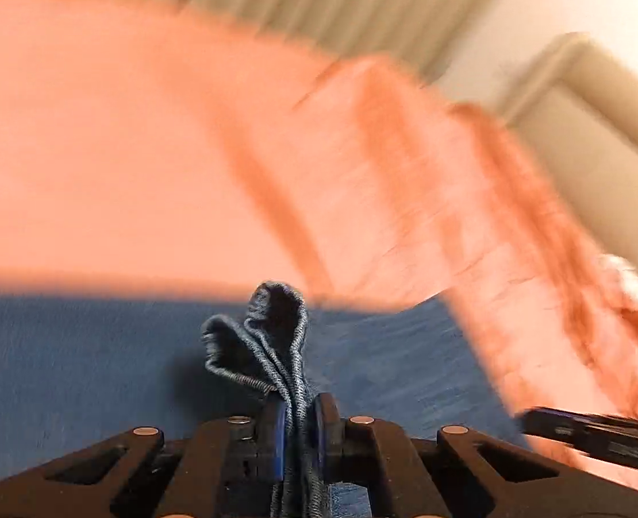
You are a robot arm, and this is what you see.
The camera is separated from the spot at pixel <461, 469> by 7.6 cm.
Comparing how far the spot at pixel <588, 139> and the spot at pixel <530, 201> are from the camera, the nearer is the spot at pixel <530, 201>.
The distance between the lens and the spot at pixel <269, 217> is 36.8 cm.
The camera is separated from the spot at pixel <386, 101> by 71.1 cm.
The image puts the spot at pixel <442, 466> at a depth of 8.5 cm.
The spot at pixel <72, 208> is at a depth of 26.2 cm.
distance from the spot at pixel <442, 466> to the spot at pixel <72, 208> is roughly 27.9 cm
